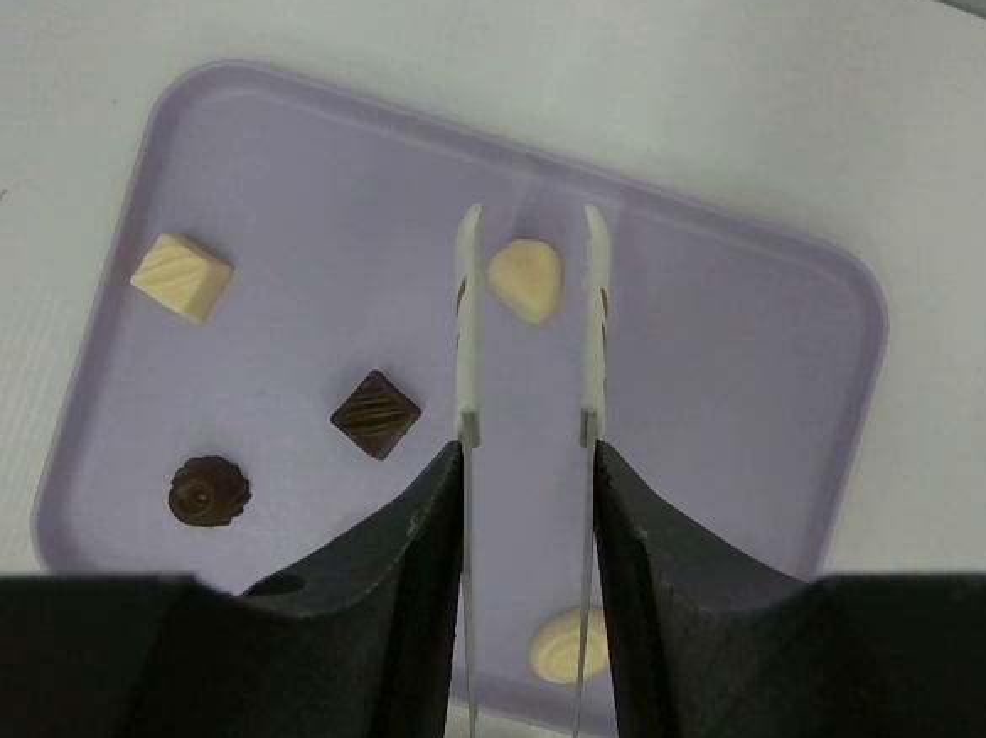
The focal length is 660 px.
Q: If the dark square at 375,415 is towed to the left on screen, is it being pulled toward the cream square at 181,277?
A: Yes
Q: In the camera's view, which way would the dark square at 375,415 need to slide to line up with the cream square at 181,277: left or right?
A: Left
